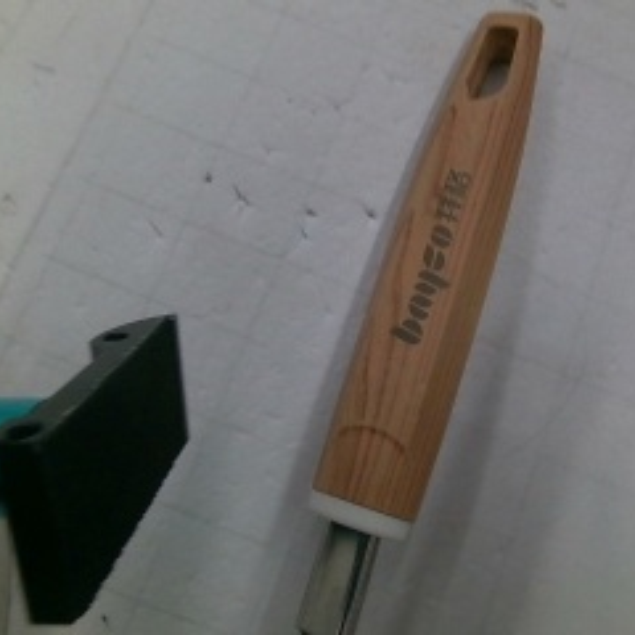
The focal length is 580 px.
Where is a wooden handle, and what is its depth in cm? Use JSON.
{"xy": [432, 279], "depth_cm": 11.4}
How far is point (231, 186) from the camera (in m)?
0.135
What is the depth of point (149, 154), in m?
0.135
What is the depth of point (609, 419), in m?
0.135
